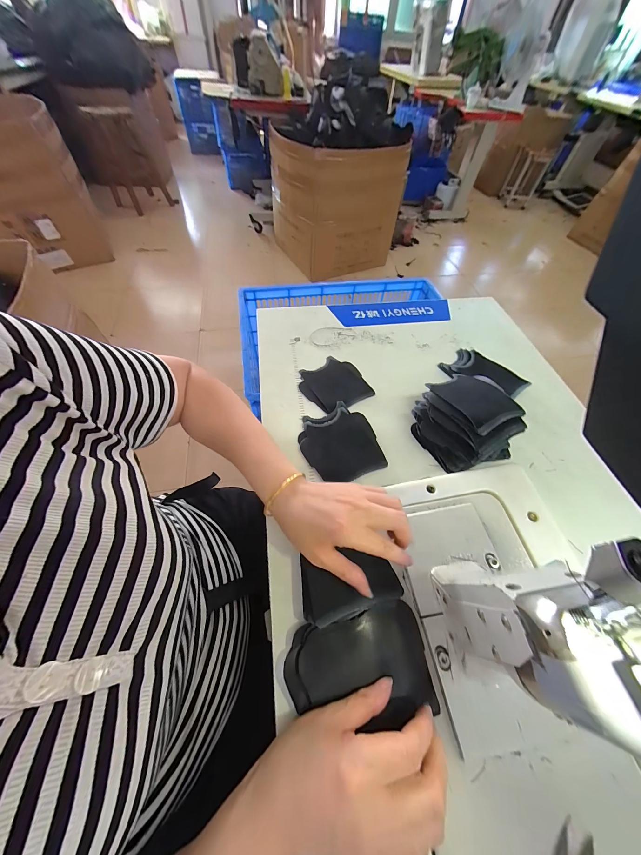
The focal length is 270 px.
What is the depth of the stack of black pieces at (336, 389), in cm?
45.5
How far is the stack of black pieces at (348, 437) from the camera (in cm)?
39.3
